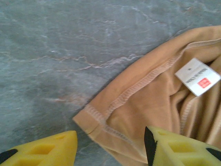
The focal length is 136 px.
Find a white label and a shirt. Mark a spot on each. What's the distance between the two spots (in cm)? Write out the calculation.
White label: at (197, 77), depth ≈ 13.0 cm
Shirt: at (138, 103), depth ≈ 12.3 cm
Offset across the image ≈ 6.4 cm
Depth offset = 13.0 - 12.3 = 0.7 cm
Total distance = √(offset across the image² + depth offset²) = √(6.4² + 0.7²) = 6.4 cm
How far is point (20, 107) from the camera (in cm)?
9.7
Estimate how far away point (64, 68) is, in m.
0.110
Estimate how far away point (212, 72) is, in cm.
12.3
